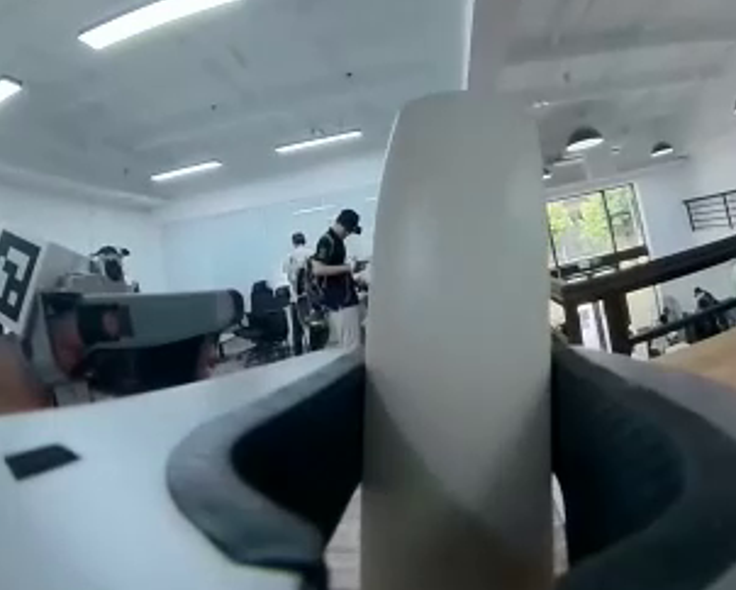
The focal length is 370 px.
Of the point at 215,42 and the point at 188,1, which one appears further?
the point at 215,42

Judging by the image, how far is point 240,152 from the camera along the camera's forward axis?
6.221 m

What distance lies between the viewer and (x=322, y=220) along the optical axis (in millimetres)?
6412

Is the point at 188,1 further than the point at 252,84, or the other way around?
the point at 252,84

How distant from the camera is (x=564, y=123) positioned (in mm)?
5647

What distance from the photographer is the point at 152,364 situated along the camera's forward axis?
0.858ft

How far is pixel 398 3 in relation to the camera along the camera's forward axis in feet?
9.378

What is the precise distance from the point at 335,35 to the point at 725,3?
212.51 inches

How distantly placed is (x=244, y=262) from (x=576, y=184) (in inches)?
241.96

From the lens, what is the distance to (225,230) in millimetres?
6660

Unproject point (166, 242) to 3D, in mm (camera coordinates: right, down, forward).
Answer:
(-3800, -792, 6859)

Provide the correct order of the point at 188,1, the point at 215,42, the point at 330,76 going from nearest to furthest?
1. the point at 188,1
2. the point at 215,42
3. the point at 330,76

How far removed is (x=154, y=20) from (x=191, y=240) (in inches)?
210.33

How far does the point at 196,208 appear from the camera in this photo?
6.751 m

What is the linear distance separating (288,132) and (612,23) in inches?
209.51

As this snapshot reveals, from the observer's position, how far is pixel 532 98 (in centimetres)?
500.6

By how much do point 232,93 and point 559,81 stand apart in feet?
16.262

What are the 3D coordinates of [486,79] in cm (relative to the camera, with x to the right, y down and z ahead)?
(66.3, -124.6, 181.3)

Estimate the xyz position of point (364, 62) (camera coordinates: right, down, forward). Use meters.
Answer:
(-0.162, -2.777, 3.917)

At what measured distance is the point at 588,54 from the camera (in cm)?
381.1

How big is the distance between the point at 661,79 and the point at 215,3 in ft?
22.459

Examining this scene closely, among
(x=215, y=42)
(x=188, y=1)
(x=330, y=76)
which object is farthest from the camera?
(x=330, y=76)
